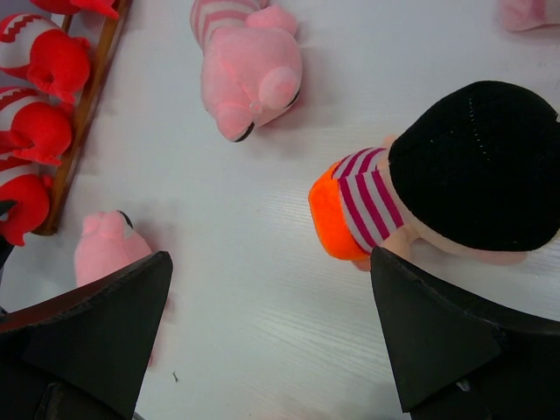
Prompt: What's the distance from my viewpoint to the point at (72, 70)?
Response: 52.7 cm

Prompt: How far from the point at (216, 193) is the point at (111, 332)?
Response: 32.0 cm

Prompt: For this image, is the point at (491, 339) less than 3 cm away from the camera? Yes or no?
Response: No

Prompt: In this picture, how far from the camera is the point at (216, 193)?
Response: 41.1 cm

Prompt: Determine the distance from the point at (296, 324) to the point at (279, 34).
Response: 27.1 cm

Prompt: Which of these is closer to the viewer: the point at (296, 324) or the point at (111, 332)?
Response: The point at (111, 332)

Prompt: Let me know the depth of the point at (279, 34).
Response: 31.4 cm

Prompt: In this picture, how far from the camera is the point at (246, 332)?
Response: 36.4 cm

